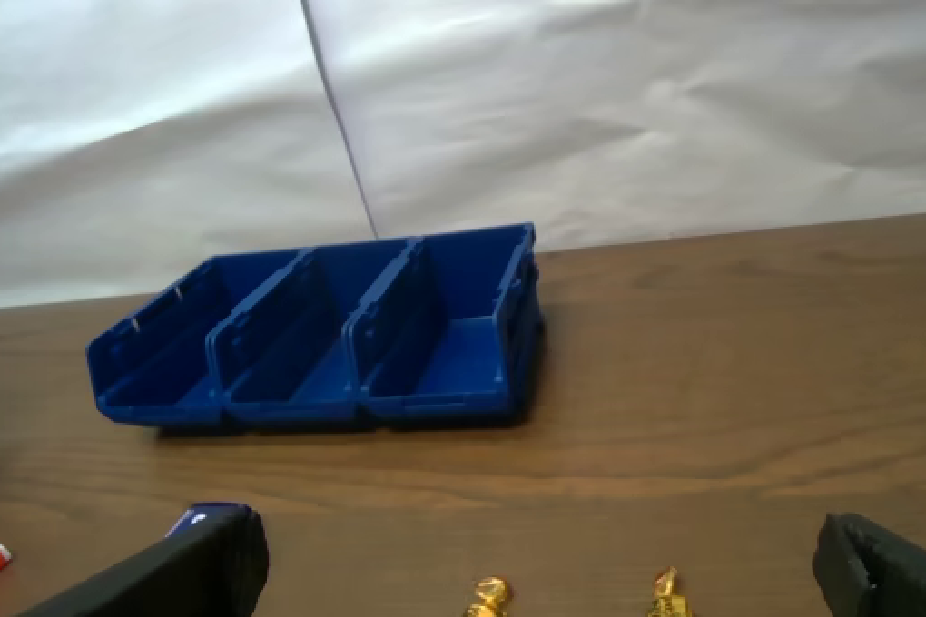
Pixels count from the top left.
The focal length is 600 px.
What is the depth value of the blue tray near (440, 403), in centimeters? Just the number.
36.7
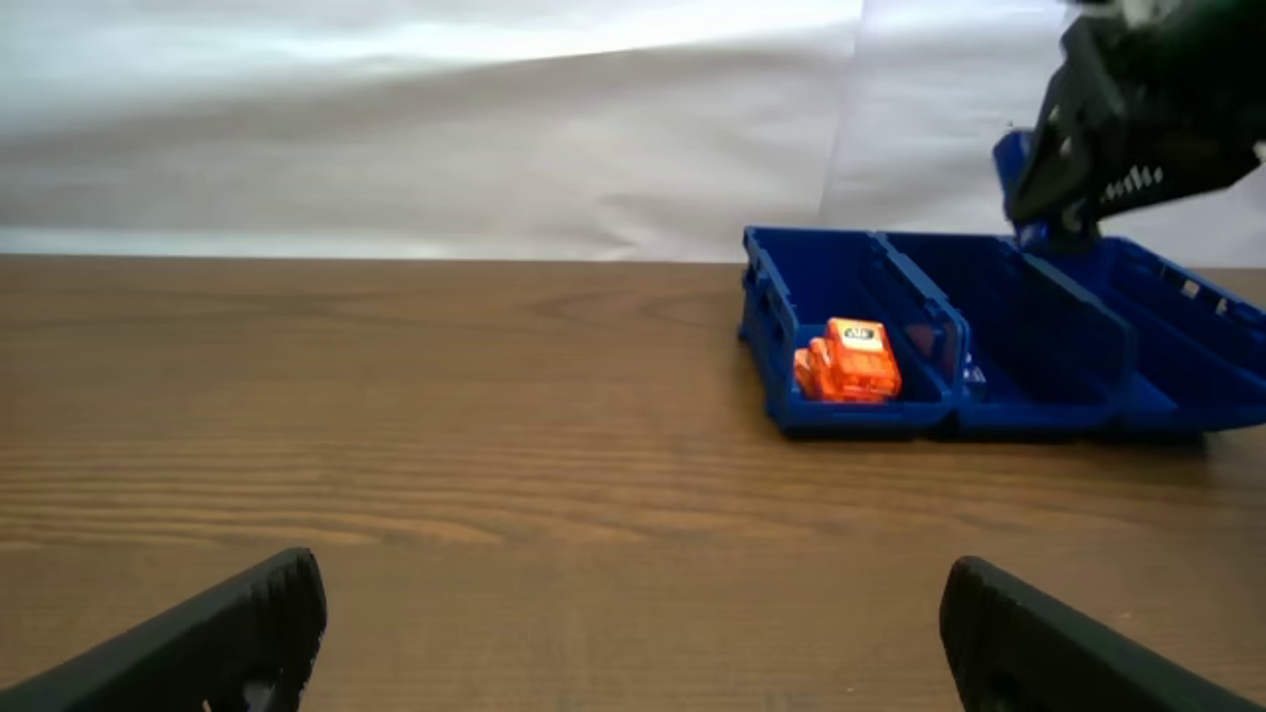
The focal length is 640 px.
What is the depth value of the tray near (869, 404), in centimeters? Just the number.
37.1
